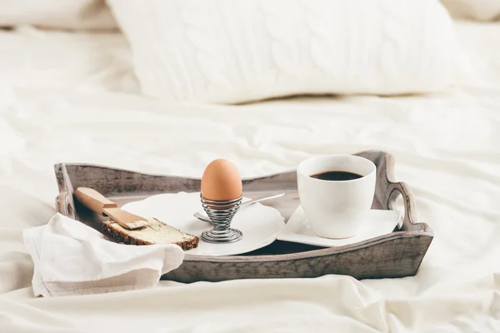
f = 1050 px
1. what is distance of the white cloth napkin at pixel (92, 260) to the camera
~101.6 cm
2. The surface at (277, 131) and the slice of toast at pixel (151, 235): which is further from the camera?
the surface at (277, 131)
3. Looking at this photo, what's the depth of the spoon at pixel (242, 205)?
~116.4 cm
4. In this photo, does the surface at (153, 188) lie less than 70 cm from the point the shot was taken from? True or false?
false
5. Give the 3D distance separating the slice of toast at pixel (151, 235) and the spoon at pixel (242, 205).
~12.9 cm
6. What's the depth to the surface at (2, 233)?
~115.0 cm
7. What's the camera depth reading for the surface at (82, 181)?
~123.8 cm
